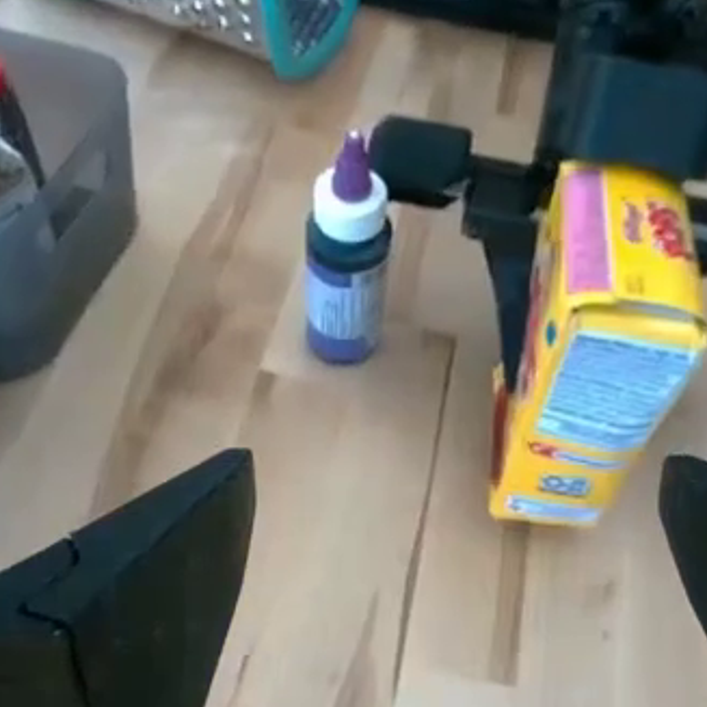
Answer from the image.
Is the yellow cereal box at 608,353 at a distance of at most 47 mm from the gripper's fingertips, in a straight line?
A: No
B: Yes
A
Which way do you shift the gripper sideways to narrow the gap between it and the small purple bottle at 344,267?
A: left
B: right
A
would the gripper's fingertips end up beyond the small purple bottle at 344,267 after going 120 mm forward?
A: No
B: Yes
A
